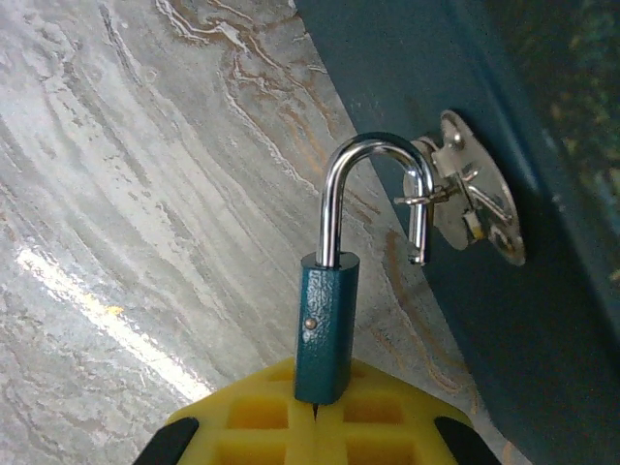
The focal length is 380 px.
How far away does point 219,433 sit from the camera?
60 millimetres

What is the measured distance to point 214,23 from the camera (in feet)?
0.374

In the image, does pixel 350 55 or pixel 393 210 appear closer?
pixel 350 55

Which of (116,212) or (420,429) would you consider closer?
(420,429)

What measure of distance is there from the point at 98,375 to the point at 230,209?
6.4 cm

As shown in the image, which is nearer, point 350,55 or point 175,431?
point 175,431

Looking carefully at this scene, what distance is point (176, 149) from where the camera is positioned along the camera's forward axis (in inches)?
4.48

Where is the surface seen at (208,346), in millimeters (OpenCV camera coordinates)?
(-31, 34, 114)

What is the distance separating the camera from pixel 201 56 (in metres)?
0.114

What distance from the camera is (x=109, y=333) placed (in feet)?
0.372

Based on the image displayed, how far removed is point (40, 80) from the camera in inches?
4.45

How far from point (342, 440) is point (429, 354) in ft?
0.215

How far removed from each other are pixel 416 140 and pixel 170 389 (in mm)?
100

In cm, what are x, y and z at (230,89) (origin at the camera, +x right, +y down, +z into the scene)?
(-2.5, -4.3, 11.4)

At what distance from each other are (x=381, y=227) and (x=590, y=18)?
0.258ft

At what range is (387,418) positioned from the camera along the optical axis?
2.84 inches

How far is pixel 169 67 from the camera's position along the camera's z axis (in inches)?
4.48
